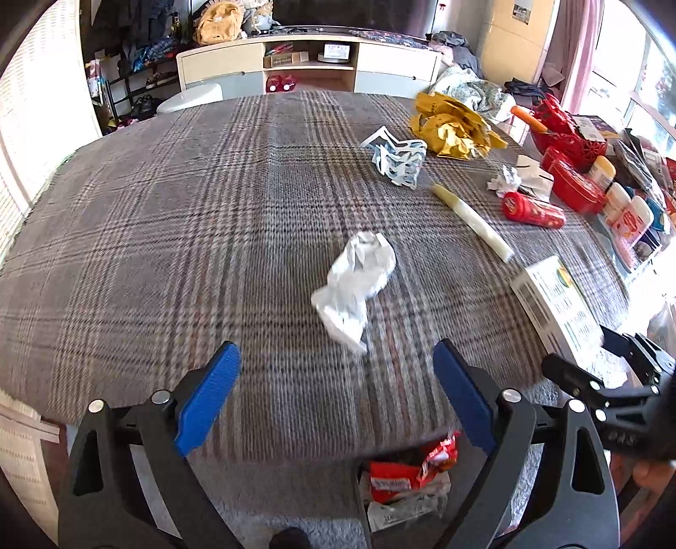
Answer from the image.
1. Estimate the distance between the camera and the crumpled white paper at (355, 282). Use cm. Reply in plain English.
Looks like 15.7 centimetres.
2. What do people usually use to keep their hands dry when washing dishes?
Rubber gloves
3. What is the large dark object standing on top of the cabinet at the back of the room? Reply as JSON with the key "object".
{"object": "television"}
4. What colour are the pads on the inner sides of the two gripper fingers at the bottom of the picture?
The pads are blue.
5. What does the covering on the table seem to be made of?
Woven fabric
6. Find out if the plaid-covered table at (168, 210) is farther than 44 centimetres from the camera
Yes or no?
No
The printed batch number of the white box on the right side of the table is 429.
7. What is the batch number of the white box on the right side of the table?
The batch number of the white box is 429.
